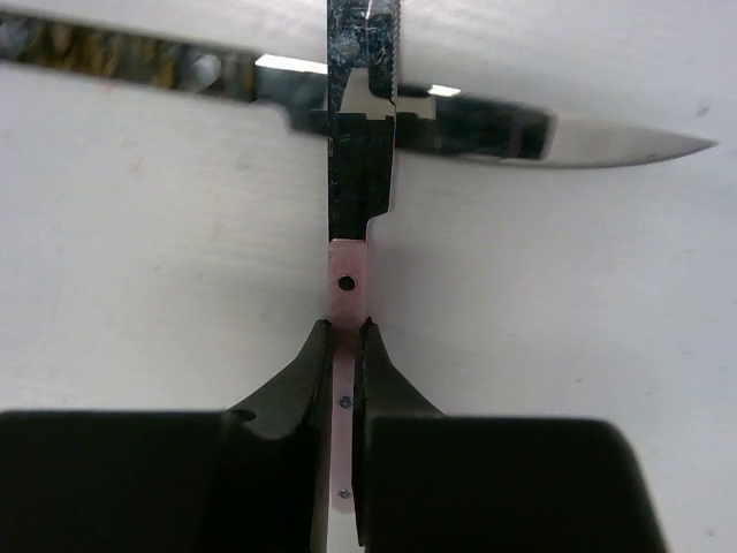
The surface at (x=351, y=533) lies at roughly 7.8in from the camera.
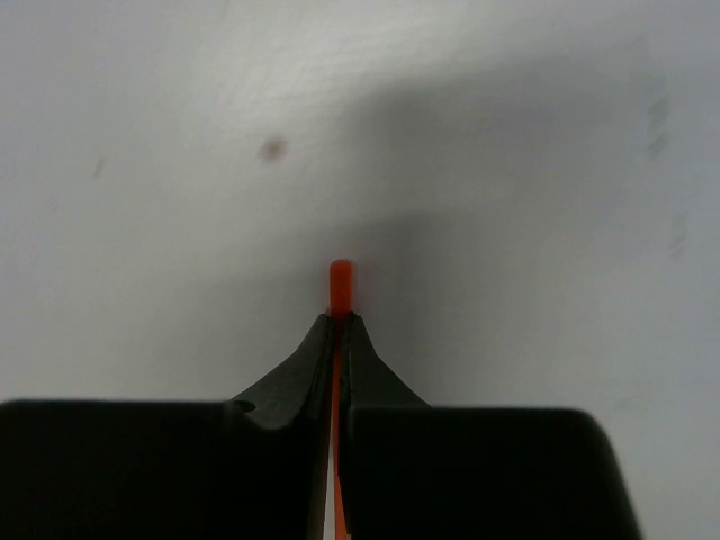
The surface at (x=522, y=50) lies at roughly 4.7in from the camera.
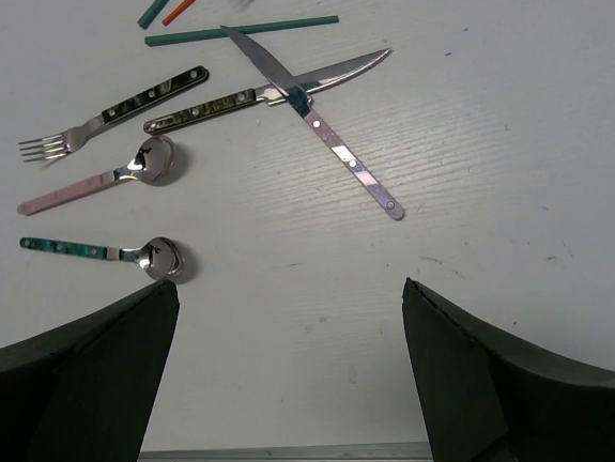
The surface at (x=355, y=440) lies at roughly 13.5in from the camera.
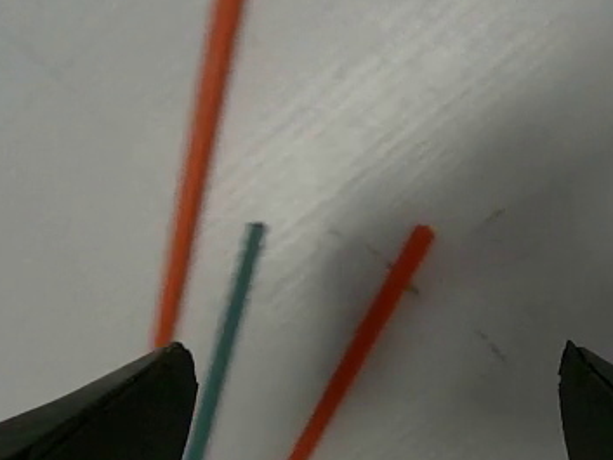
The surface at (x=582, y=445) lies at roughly 4.8in from the camera.
